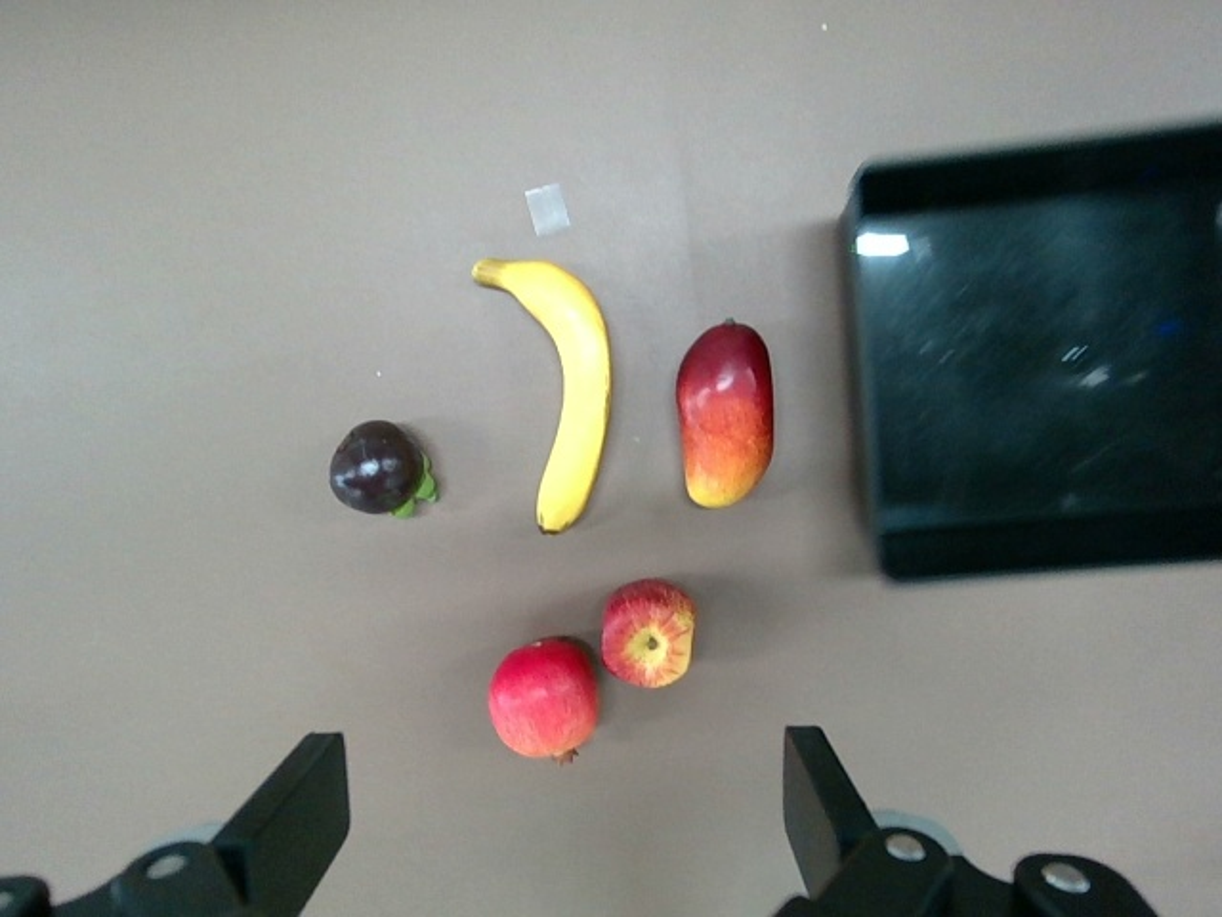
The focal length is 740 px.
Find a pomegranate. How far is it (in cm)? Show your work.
Position in the image: (545, 686)
Opposite edges: (544, 639), (544, 755)
Apparent size = 755 - 639 = 116 px
Actual size ≈ 7.6 cm
Depth = focal length · actual size / apparent size = 740 · 7.6 / 116 = 48.5 cm
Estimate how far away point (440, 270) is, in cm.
50.5
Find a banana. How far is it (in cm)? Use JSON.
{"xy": [545, 287], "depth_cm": 47.7}
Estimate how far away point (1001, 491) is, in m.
0.523
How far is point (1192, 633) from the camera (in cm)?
54.1
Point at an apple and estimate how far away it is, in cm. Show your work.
Position in the image: (646, 612)
Opposite edges: (642, 687), (653, 580)
Apparent size = √((653 - 642)² + (687 - 580)²) = 108 px
Actual size ≈ 7.0 cm
Depth = focal length · actual size / apparent size = 740 · 7.0 / 108 = 48.0 cm
